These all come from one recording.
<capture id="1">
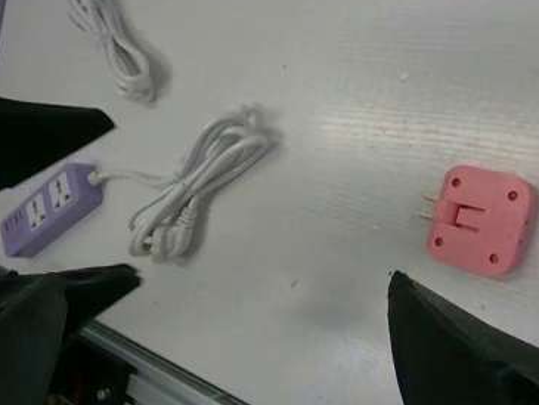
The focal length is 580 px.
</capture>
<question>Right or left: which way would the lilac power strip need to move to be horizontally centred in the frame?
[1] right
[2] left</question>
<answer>[1] right</answer>
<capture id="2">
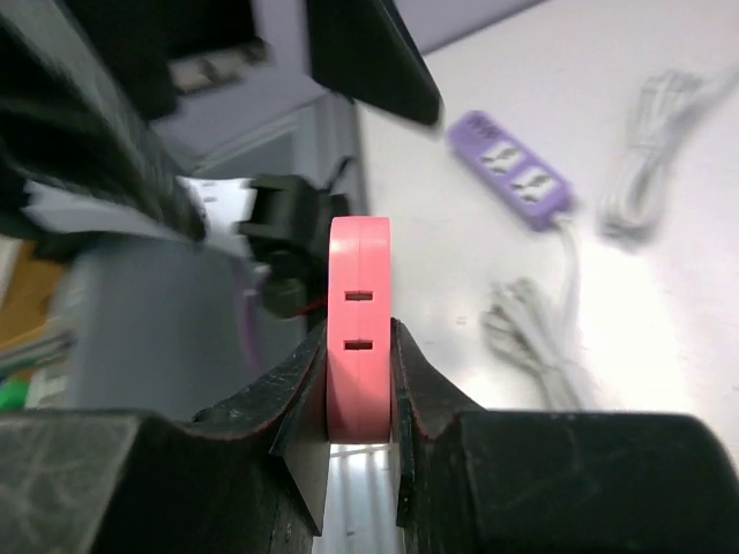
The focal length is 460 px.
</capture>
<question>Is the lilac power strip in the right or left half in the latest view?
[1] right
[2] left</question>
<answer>[1] right</answer>
